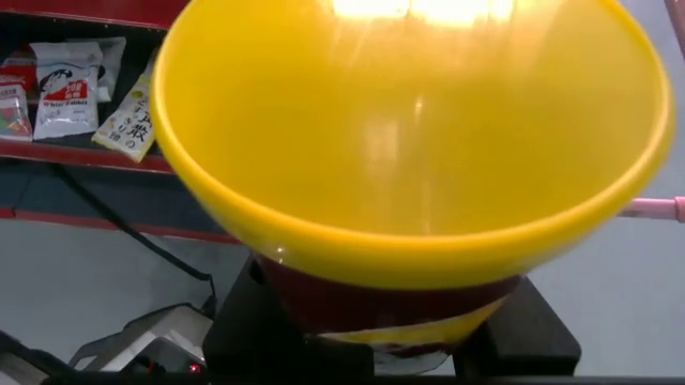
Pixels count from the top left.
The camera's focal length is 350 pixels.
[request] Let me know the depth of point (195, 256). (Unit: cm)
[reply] 116.1
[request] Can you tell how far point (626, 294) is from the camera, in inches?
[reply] 46.9
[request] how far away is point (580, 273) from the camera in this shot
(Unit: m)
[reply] 1.212
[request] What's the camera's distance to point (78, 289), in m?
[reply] 1.104
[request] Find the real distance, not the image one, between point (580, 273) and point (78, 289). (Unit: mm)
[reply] 1657
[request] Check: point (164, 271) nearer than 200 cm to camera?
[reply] yep
